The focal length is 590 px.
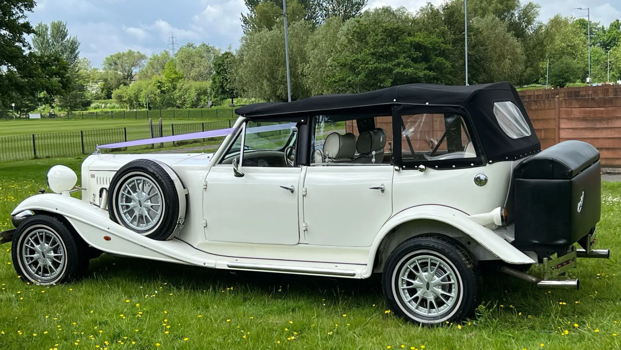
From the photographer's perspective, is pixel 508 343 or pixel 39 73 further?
pixel 39 73

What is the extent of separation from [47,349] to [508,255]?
358 centimetres

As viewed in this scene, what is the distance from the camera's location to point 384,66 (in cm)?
4421

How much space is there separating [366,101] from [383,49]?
137ft

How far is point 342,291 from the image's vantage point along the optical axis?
5.69 m

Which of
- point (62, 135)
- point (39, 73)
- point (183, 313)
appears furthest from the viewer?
point (62, 135)

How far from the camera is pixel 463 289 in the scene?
454cm

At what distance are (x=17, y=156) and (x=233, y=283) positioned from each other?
24009 millimetres

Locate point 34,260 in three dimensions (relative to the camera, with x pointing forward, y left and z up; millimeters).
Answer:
(6227, 2933, -906)

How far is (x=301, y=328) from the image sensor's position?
476 centimetres

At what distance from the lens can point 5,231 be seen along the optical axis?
21.2 ft

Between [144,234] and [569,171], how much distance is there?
3.86m

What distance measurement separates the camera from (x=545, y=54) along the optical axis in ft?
249

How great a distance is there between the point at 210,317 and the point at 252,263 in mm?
647

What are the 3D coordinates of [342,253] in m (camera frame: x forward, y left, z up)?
(5.18, -0.28, -0.70)

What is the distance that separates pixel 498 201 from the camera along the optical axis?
464 cm

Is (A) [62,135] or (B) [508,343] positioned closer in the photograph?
(B) [508,343]

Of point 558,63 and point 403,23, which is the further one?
point 558,63

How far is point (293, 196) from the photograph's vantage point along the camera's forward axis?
5.27m

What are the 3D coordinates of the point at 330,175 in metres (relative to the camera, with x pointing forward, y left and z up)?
(5.20, -0.17, 0.00)

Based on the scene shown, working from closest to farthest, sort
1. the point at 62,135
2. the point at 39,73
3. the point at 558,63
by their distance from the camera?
the point at 39,73 → the point at 62,135 → the point at 558,63

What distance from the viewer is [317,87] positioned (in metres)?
55.0

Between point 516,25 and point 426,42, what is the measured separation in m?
34.2
